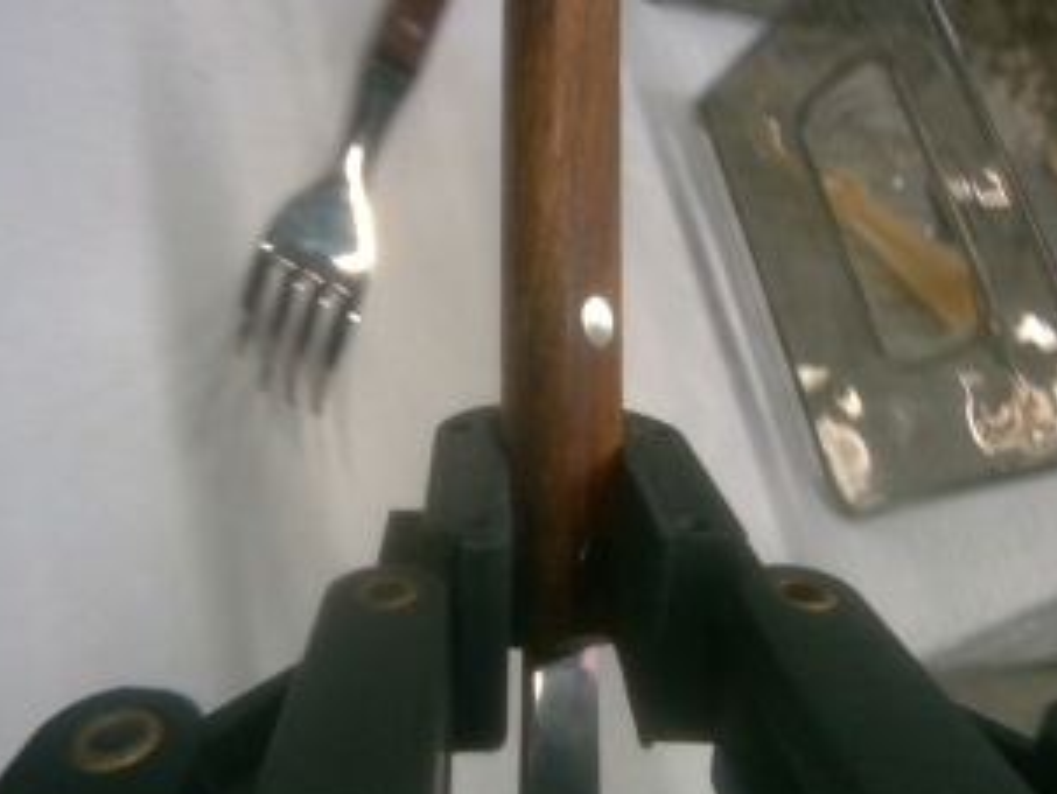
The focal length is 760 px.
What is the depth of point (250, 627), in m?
0.138
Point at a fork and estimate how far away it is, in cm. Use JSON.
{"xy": [320, 250], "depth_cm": 16.8}
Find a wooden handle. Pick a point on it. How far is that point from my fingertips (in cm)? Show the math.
Where the fingertips would meet: pixel (546, 465), depth: about 11.2 cm
Wooden handle: pixel (561, 110), depth: about 8.5 cm
Ahead = object depth - fingertip depth = 8.5 - 11.2 = -2.7 cm
Right of the fingertips: about 0.0 cm
Down from the fingertips: about -4.2 cm
Distance = sqrt(ahead^2 + right^2 + down^2) = sqrt((-2.7)^2 + 0.0^2 + (-4.2)^2) = 5.0 cm
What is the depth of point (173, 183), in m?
0.159
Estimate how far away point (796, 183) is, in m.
0.224
